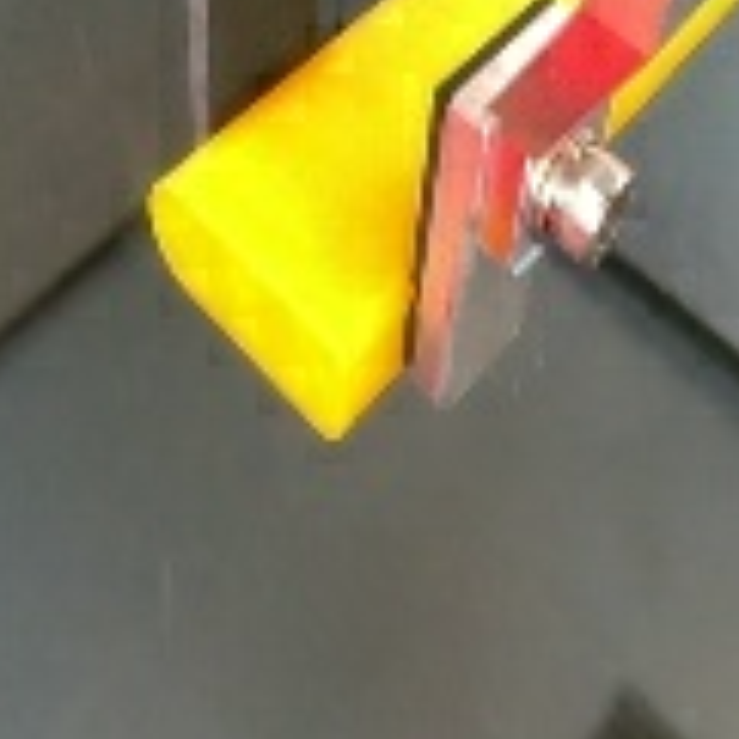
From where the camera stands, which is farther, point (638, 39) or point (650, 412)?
point (650, 412)

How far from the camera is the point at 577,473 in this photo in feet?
1.037

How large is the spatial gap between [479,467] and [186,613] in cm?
10.1

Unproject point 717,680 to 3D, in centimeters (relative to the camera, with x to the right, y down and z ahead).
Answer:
(10.2, 6.9, 28.6)

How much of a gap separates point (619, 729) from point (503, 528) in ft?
0.238

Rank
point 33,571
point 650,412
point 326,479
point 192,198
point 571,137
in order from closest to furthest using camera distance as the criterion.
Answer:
1. point 571,137
2. point 192,198
3. point 33,571
4. point 326,479
5. point 650,412

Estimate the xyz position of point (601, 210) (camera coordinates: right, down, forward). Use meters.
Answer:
(0.027, -0.014, 0.115)

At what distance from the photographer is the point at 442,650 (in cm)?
28.3

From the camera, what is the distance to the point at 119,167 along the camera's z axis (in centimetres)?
33.7

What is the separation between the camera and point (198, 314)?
13.08 inches

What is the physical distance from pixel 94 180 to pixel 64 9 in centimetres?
4.4

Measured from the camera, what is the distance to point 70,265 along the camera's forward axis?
1.075ft

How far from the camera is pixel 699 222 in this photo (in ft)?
1.110

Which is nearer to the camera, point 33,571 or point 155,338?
point 33,571

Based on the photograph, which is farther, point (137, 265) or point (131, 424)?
point (137, 265)

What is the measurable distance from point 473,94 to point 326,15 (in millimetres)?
292

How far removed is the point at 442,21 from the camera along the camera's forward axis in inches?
6.61

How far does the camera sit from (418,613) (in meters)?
0.287

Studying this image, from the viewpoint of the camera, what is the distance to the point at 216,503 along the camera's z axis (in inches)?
11.74

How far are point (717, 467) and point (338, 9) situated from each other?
19.9 cm

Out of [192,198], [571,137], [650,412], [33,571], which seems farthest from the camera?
[650,412]

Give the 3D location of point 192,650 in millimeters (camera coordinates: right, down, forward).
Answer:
(-52, 62, 275)

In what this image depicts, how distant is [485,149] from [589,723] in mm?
196
